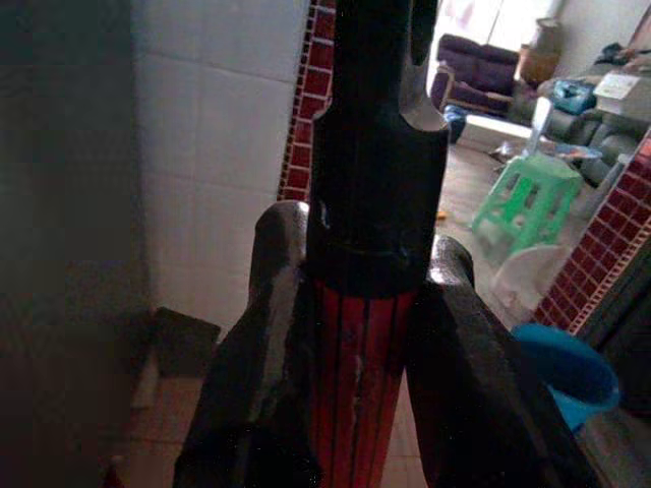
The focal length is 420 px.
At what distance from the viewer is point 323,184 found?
0.218 ft

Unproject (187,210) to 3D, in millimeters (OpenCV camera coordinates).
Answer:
(-291, -66, 858)

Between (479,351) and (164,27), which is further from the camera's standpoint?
(164,27)

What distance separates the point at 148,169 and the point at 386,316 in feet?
2.728

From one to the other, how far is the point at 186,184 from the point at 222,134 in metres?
0.129

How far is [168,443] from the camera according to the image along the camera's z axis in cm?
81.3

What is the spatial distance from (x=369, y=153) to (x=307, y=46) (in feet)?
2.443

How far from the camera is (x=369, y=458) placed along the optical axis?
0.096m

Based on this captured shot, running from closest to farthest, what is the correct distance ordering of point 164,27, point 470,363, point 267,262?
point 470,363 → point 267,262 → point 164,27

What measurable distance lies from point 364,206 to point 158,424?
925mm

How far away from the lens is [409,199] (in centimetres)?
6.4

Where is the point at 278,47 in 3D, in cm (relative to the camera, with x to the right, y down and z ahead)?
(-8.7, -34.0, 71.8)

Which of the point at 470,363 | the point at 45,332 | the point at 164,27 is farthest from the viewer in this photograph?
the point at 164,27

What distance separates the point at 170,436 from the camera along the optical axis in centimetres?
82.4

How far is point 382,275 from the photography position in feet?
0.226

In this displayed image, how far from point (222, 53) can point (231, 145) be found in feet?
0.537

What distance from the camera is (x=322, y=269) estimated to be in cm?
7.2

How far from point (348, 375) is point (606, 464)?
129.6cm

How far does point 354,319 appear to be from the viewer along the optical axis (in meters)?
0.074

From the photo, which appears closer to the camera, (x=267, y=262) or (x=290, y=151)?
(x=267, y=262)

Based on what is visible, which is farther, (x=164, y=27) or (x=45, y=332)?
(x=164, y=27)

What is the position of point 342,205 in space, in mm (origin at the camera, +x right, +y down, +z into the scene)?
(2, -6, 65)

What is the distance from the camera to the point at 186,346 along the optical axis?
95.0cm
